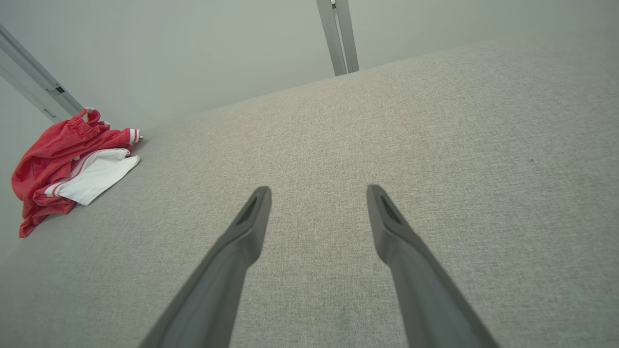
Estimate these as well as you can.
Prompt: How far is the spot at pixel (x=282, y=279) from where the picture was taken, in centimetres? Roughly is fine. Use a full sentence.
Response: The spot at pixel (x=282, y=279) has a depth from the camera of 21 cm.

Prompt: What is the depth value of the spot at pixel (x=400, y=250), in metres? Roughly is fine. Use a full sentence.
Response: The estimated depth of the spot at pixel (x=400, y=250) from the camera is 0.08 m.

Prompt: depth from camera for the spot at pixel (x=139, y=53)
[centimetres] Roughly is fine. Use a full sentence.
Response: In this image, the depth of the spot at pixel (x=139, y=53) is roughly 75 cm.

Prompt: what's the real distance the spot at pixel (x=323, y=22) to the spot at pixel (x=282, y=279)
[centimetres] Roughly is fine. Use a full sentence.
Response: The estimated distance from the spot at pixel (x=282, y=279) to the spot at pixel (x=323, y=22) is 68 cm.

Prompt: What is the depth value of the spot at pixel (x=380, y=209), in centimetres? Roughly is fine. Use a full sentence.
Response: The distance between the lens and the spot at pixel (x=380, y=209) is 9 cm.

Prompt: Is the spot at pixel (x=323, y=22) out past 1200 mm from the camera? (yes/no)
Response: No.

